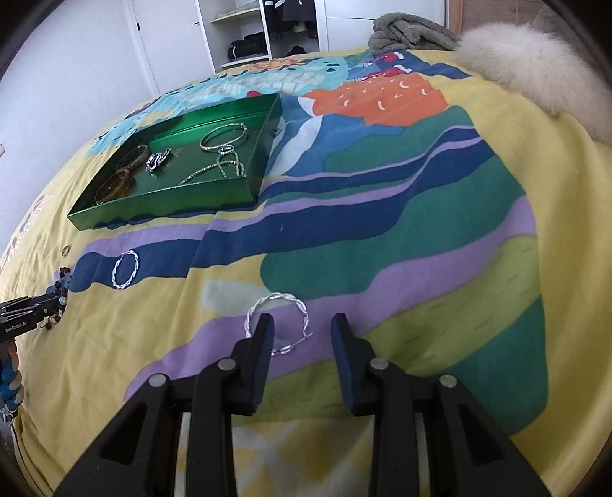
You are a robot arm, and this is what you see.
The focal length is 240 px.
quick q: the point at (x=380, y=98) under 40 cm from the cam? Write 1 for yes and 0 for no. 1
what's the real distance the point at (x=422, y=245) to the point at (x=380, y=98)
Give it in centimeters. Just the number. 23.1
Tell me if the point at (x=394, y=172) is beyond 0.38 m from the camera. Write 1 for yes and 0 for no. 0
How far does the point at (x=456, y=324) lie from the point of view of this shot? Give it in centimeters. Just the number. 7.8
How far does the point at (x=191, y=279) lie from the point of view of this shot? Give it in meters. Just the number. 0.156
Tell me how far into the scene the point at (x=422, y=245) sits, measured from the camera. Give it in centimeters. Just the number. 11.4
